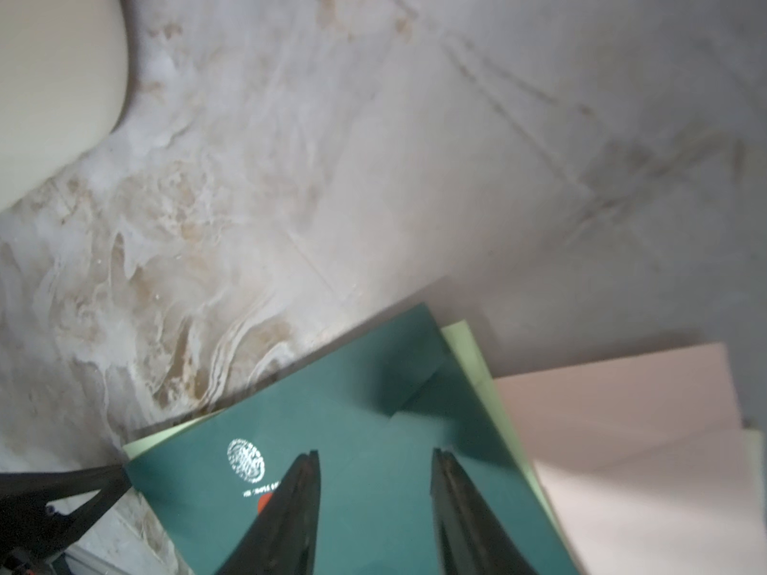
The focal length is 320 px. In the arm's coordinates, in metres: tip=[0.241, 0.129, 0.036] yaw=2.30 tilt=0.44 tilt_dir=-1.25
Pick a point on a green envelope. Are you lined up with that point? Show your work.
Green envelope: pixel (384, 402)
Spot straight below the gripper: (397, 429)
Error right in the picture: about -0.005 m
Error up in the picture: about 0.008 m
Picture right, in the arm's axes = (cos(yaw), sin(yaw)) = (cos(2.30), sin(2.30)) = (-0.666, 0.746)
Picture up, in the arm's axes = (-sin(yaw), cos(yaw)) = (-0.746, -0.666)
Move = error right * picture right + error up * picture up = -0.005 * (-0.666, 0.746) + 0.008 * (-0.746, -0.666) = (-0.003, -0.009) m
New position = tip + move = (0.241, 0.129) + (-0.003, -0.009) = (0.238, 0.120) m
Distance to move = sqrt((-0.003)^2 + (-0.009)^2) = 0.009 m
Lined up (within 0.02 m)? 0.009 < 0.02, so yes
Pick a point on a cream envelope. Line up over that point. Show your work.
Cream envelope: pixel (630, 432)
Spot straight below the gripper: (397, 429)
Error right in the picture: about 0.065 m
Error up in the picture: about 0.014 m
Picture right, in the arm's axes = (cos(yaw), sin(yaw)) = (cos(2.30), sin(2.30)) = (-0.666, 0.746)
Picture up, in the arm's axes = (-sin(yaw), cos(yaw)) = (-0.746, -0.666)
Move = error right * picture right + error up * picture up = 0.065 * (-0.666, 0.746) + 0.014 * (-0.746, -0.666) = (-0.054, 0.039) m
New position = tip + move = (0.241, 0.129) + (-0.054, 0.039) = (0.187, 0.168) m
Distance to move = sqrt((-0.054)^2 + 0.039^2) = 0.067 m
Already lined up (within 0.02 m)? 0.067 >= 0.02, so no
